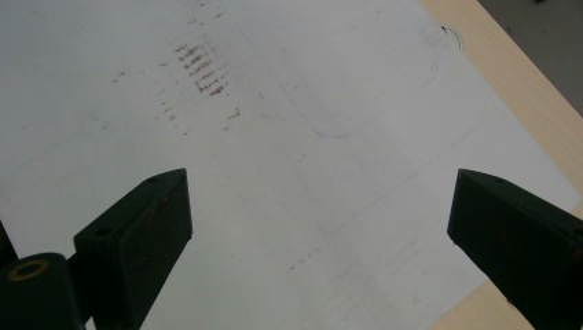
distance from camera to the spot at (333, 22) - 35.0 cm.
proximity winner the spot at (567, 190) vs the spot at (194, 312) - The spot at (194, 312).
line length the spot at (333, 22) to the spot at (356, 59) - 5.4 cm.
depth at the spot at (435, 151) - 32.1 cm.
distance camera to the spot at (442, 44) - 35.2 cm.
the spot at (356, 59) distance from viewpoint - 34.1 cm.
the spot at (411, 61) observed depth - 34.5 cm.
